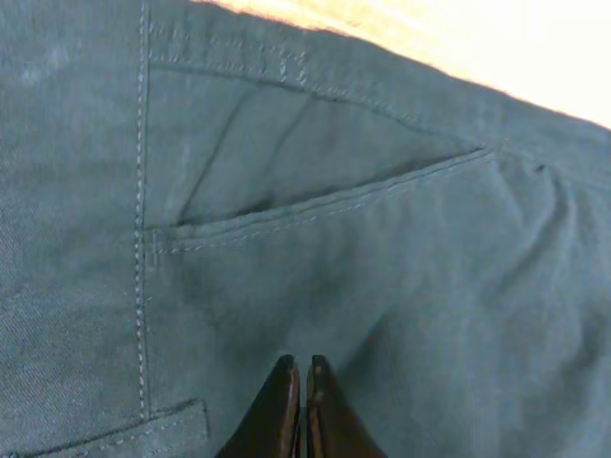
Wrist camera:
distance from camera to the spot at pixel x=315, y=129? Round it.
18 cm.

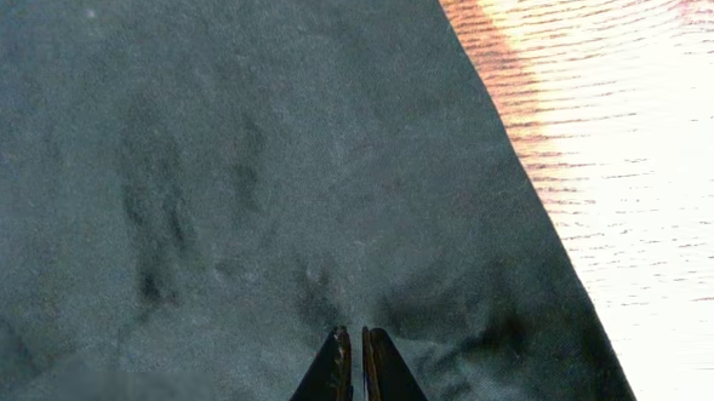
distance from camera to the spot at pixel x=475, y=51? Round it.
10 cm.

